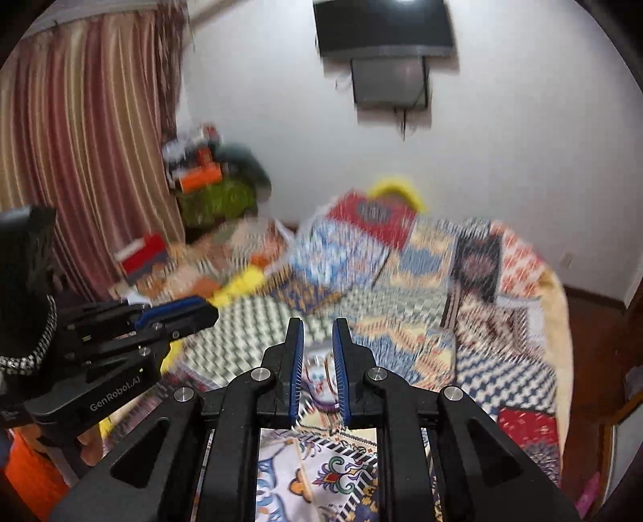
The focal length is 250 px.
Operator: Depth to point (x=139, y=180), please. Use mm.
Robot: 1438 mm
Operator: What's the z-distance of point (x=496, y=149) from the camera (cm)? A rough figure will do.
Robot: 94 cm
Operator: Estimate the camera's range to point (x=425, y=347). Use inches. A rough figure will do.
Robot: 13 in
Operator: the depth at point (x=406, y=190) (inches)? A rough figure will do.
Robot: 53 in
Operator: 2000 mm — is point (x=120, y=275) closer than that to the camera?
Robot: Yes
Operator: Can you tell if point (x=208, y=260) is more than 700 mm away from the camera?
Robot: Yes
